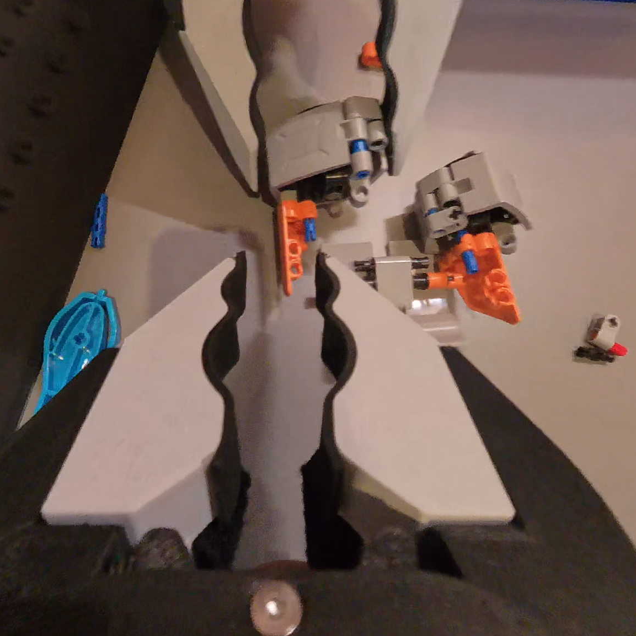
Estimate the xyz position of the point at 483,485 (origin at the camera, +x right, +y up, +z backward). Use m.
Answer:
(0.024, -0.025, -0.071)

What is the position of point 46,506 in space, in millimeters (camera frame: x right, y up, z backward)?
(-39, -27, -61)

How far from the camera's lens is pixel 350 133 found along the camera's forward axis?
0.158 m

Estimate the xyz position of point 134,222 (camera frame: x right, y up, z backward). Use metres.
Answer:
(-0.082, 0.043, -0.187)

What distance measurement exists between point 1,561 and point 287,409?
0.134m

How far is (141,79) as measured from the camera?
197mm

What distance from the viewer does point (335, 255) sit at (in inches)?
7.88

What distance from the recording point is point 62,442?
7.0 centimetres

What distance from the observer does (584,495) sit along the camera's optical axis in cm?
7.1

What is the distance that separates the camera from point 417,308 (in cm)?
20.3

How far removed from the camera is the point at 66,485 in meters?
0.064

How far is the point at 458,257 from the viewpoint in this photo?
0.192 m

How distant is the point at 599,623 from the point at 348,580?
0.098 ft

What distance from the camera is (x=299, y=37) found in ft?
0.722
